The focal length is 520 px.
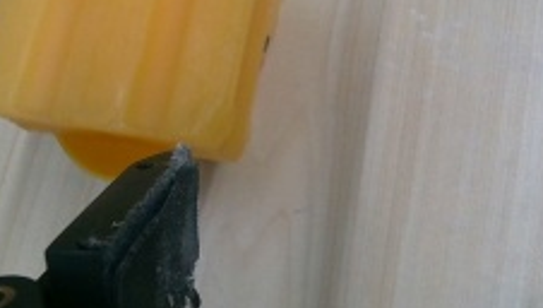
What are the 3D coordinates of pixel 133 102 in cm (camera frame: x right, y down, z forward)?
(-3.4, -1.3, 13.5)

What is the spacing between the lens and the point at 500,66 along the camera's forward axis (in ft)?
0.678

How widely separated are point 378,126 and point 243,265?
0.078 m

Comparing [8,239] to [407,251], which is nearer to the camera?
[407,251]

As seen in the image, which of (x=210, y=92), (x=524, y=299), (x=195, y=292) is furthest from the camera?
(x=195, y=292)

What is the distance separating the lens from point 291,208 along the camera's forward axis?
21.0 centimetres

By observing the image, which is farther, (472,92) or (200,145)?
(472,92)

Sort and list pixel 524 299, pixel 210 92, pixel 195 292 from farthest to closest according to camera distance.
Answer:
1. pixel 195 292
2. pixel 524 299
3. pixel 210 92

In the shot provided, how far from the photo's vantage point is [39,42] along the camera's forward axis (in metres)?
0.143

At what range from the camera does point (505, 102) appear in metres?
0.203

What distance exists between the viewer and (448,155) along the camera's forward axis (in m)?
0.204

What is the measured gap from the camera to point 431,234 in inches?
7.82

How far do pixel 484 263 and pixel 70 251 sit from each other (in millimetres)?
167

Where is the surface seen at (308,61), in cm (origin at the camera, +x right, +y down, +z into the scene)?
(1.6, -4.0, 22.3)

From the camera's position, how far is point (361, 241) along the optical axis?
0.203m

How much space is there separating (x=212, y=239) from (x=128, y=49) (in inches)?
3.85

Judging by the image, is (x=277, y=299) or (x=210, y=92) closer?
(x=210, y=92)

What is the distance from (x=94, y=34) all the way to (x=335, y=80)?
0.106 metres

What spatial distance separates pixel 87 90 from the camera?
138 mm

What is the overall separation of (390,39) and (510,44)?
50 mm

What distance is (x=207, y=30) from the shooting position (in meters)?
0.138

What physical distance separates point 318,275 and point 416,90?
0.085 metres

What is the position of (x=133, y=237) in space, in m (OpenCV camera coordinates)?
(-0.019, 0.011, 0.074)
